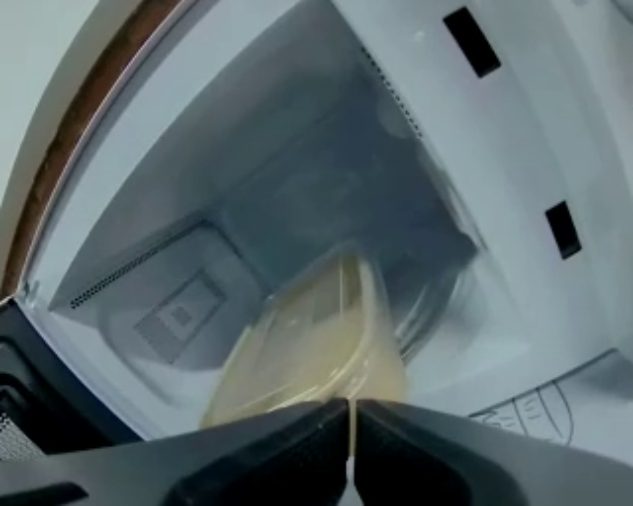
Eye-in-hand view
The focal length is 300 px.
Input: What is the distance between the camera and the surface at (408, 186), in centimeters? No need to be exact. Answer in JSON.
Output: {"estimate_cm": 34}
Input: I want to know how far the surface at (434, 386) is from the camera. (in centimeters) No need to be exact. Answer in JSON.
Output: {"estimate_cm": 14}
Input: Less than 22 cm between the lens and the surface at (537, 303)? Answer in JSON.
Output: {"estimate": true}
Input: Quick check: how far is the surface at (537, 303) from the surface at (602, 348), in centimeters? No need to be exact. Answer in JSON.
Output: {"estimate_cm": 5}
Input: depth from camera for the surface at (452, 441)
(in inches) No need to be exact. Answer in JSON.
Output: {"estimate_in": 3}
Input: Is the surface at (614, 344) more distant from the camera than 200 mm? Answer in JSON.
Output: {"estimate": false}
